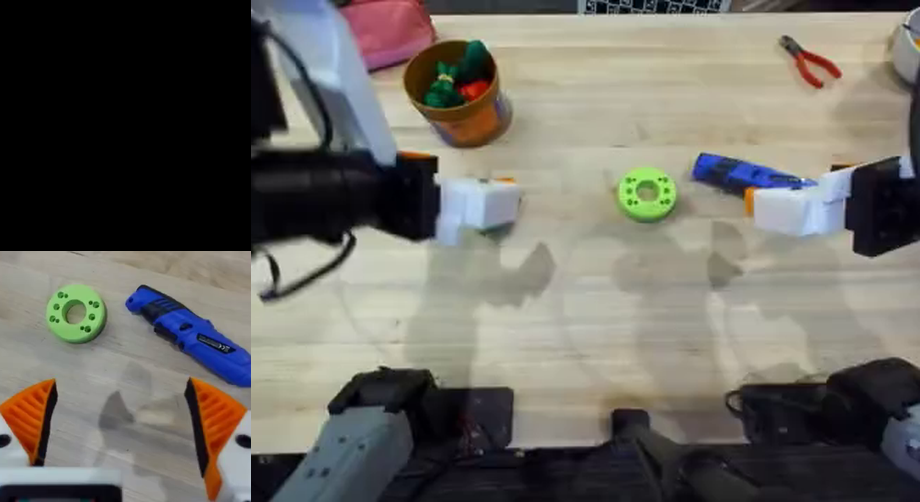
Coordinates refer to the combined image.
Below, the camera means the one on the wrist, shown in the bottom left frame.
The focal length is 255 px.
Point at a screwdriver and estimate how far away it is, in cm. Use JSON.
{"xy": [195, 335], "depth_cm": 33.1}
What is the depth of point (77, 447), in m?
0.38
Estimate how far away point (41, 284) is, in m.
0.41
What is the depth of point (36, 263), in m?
0.42
